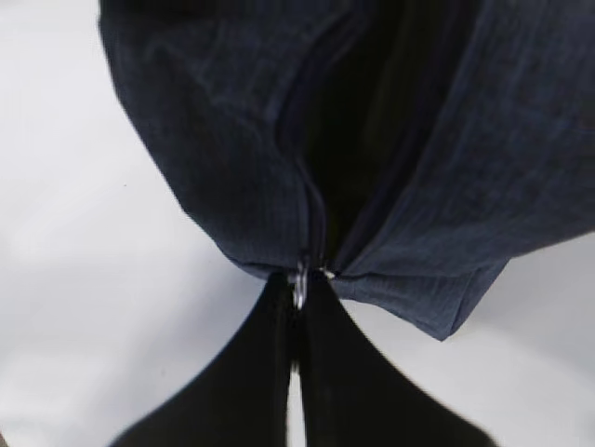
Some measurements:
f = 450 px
The distance between the lens and point (54, 364) is 11.3 inches.
The distance from the camera to point (104, 306) comes out to 11.6 inches.
Point (139, 264) is at a depth of 11.8 inches.
The camera sees point (92, 230) at a depth of 12.4 inches.
The distance from the camera to point (173, 272) comes out to 11.6 inches.
From the viewpoint of this photo, point (414, 341) is 10.0 inches away.
